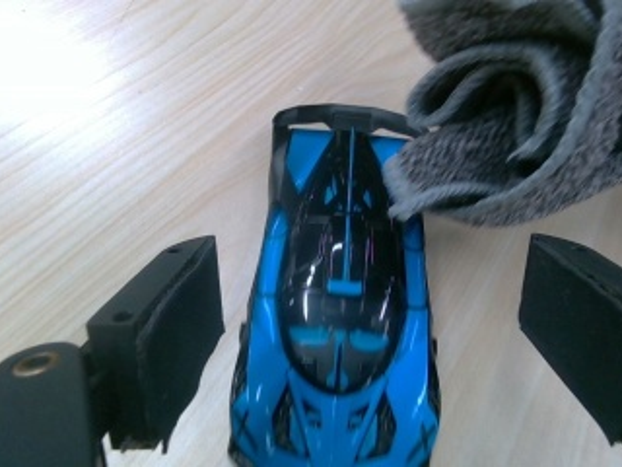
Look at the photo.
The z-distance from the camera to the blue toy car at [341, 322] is 5.6 inches.
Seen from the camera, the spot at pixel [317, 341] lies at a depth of 5.5 inches.
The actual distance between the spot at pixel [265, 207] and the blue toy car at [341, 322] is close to 3.0 inches.
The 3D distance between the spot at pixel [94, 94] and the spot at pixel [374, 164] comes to 6.3 inches.
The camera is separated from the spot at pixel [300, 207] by 6.5 inches.
